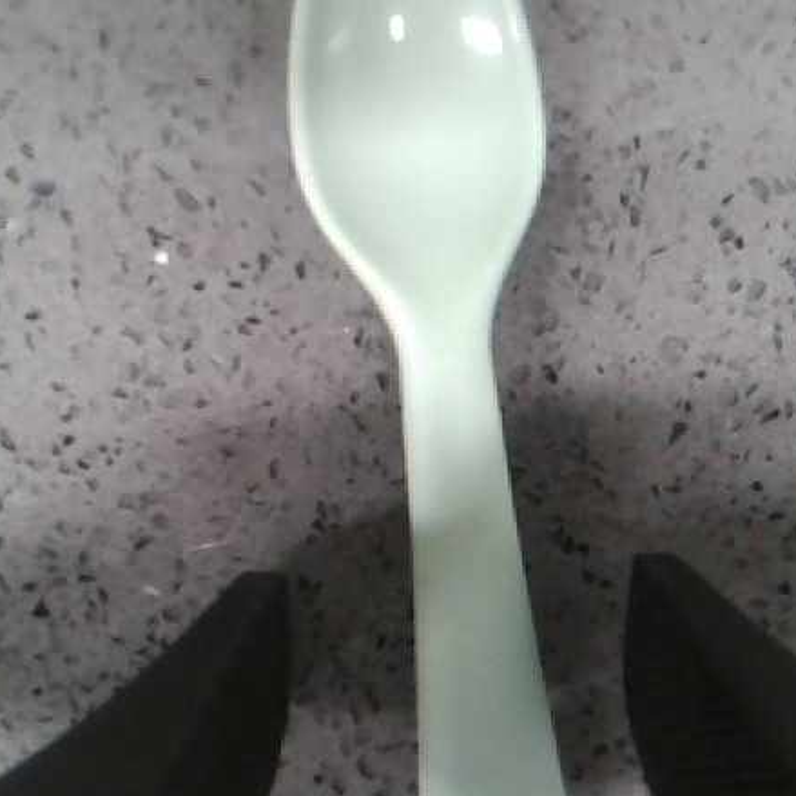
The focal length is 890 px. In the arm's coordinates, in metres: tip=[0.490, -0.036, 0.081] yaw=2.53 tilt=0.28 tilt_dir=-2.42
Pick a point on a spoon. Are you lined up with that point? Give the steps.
Spoon: at (414, 95)
Where the gripper would land: (454, 618)
Error right in the image: about -0.006 m
Error up in the image: about 0.069 m
Image right, in the arm's axes = (cos(yaw), sin(yaw)) = (cos(2.53), sin(2.53)) = (-0.819, 0.574)
Image up, in the arm's axes = (-sin(yaw), cos(yaw)) = (-0.574, -0.819)
Move = error right * image right + error up * image up = -0.006 * (-0.819, 0.574) + 0.069 * (-0.574, -0.819) = (-0.035, -0.060) m
Target = tip + move = (0.490, -0.036) + (-0.035, -0.060) = (0.455, -0.096) m
Length of the move = sqrt((-0.035)^2 + (-0.060)^2) = 0.069 m
Lined up (within 0.02 m)? 0.069 >= 0.02, so no
